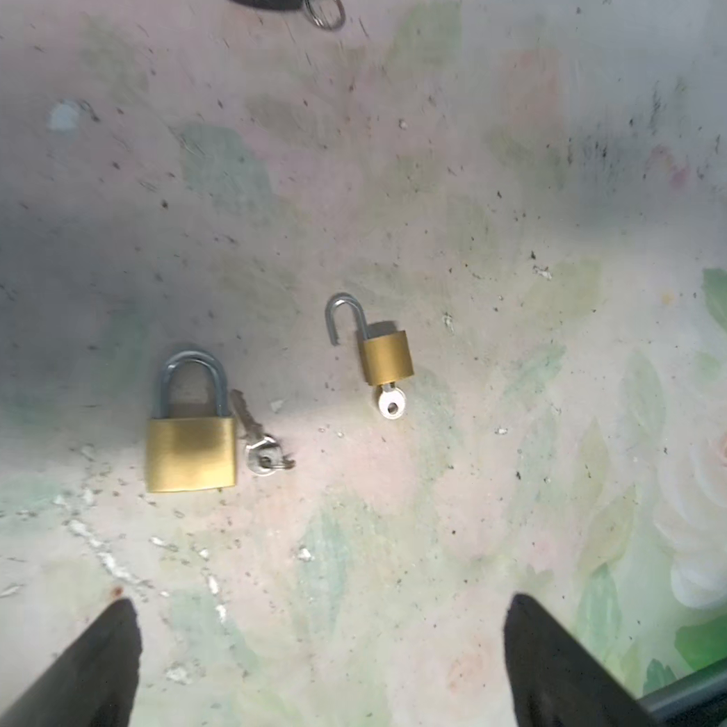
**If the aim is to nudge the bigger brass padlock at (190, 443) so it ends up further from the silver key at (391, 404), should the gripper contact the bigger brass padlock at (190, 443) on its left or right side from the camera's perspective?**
Right

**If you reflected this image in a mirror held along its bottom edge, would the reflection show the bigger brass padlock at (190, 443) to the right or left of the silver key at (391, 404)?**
Left

